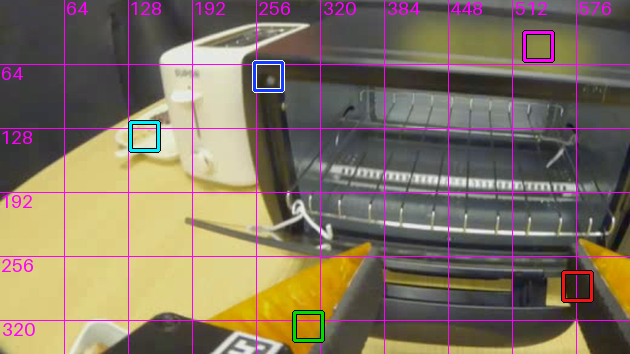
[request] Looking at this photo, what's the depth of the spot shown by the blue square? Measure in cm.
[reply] 23 centimeters
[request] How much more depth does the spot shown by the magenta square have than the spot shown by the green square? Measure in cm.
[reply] 11 centimeters
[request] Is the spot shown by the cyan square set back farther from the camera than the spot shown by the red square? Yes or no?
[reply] yes
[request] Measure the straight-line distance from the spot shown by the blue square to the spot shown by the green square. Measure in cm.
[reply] 18 centimeters
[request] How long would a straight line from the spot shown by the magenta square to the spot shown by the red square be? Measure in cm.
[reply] 20 centimeters
